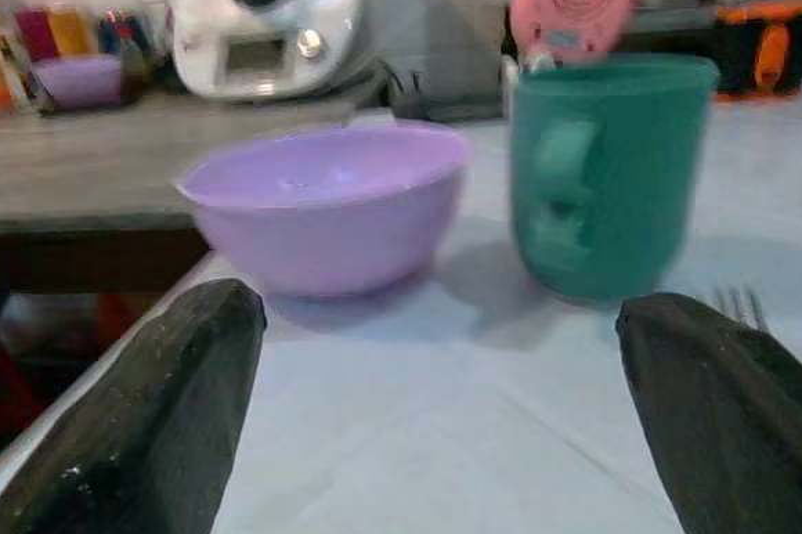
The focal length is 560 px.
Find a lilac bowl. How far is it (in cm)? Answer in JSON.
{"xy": [332, 212], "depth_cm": 21.6}
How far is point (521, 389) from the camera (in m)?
0.20
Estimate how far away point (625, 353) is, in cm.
10.2
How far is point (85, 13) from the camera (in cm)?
102.5
